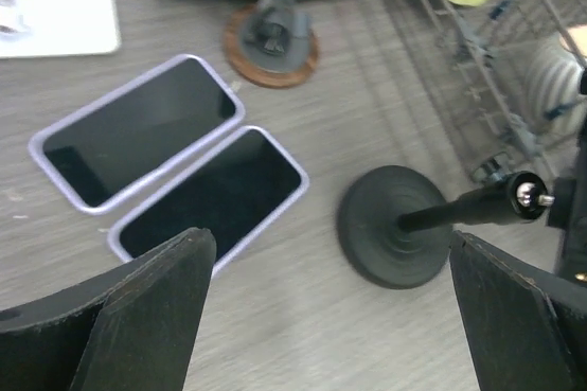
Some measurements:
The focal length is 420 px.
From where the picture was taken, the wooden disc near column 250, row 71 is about 0.381 meters away.
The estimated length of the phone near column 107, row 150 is 0.152 meters.
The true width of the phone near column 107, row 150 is 0.079 meters.
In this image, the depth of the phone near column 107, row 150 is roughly 0.319 meters.
